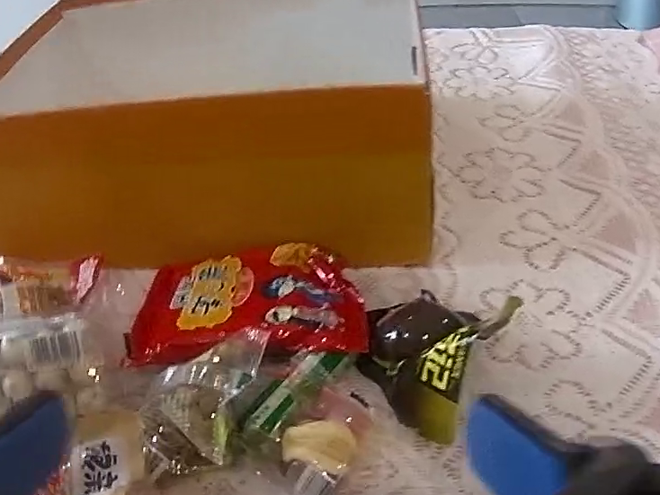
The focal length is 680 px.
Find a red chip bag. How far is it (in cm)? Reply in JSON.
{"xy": [296, 294], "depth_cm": 34.4}
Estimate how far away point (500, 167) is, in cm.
45.4
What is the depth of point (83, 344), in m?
0.314
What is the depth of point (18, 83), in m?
0.472
